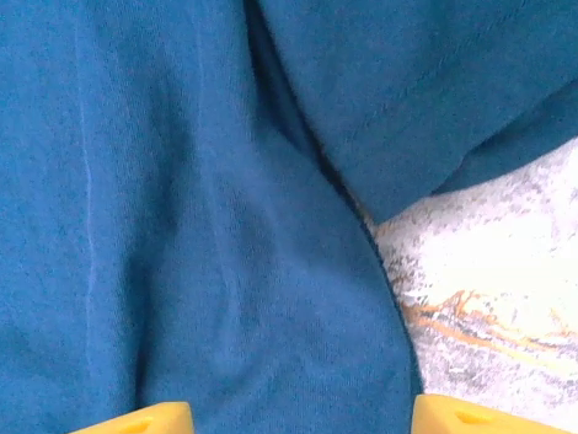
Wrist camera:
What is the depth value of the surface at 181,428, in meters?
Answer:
0.085 meters
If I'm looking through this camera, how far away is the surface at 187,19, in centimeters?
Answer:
13.8 centimeters
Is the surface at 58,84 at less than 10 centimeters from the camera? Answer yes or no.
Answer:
no
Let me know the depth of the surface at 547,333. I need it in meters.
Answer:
0.135 meters
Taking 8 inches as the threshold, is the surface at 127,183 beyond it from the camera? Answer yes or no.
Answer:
no
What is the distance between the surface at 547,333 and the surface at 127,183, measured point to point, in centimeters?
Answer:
12.8 centimeters
